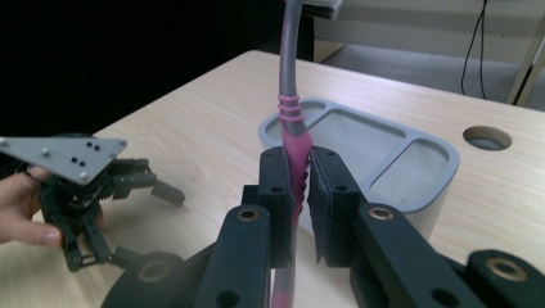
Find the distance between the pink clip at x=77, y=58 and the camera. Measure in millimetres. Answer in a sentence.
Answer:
I don't see the pink clip anywhere in the frame.
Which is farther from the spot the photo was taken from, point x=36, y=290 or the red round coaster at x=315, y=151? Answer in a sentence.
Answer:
I'd need a view that shows the red round coaster, and this one doesn't.
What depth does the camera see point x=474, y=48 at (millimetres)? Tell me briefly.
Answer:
Maybe 1281 mm.
